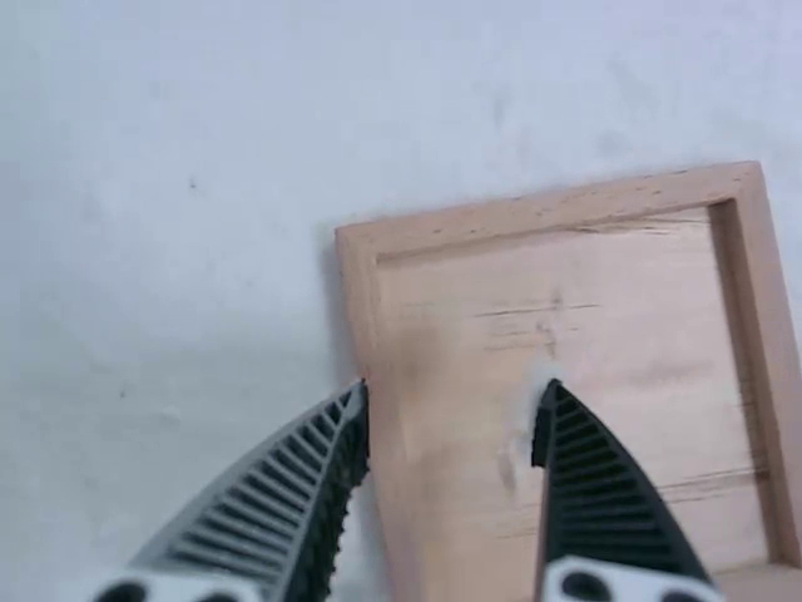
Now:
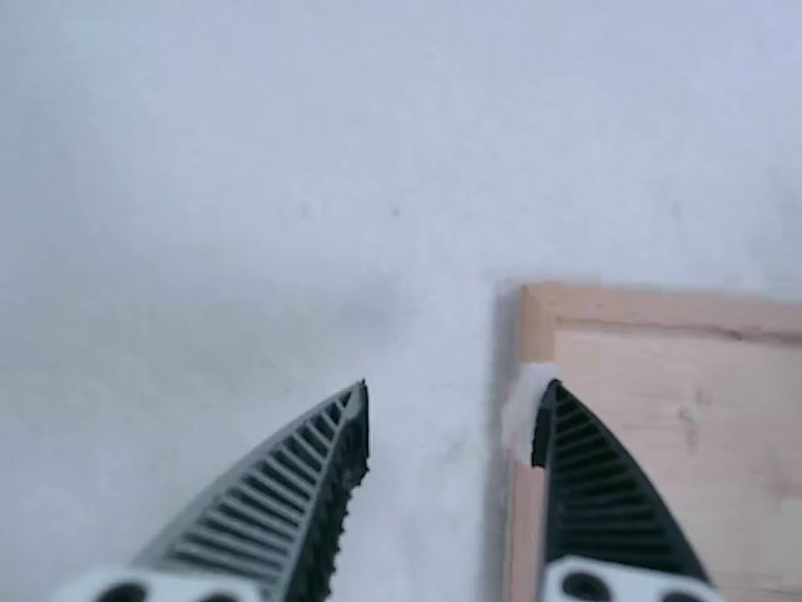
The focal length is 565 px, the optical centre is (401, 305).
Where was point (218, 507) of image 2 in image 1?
on the gripper
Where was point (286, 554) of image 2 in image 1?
on the gripper
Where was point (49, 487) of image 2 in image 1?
out of view
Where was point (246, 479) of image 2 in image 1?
on the gripper
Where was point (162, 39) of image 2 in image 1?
out of view
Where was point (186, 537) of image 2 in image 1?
on the gripper
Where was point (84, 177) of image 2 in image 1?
out of view
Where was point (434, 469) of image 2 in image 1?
hidden
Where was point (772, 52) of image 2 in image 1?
out of view
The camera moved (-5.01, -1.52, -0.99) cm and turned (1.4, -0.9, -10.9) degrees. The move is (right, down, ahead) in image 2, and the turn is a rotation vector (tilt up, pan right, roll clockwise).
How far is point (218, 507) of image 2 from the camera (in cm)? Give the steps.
Same point in image 1: it moves with the camera, so can't triangulate
Depth ≈ 9.0 cm
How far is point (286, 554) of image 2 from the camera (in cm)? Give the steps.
Same point in image 1: it moves with the camera, so can't triangulate
Depth ≈ 8.3 cm
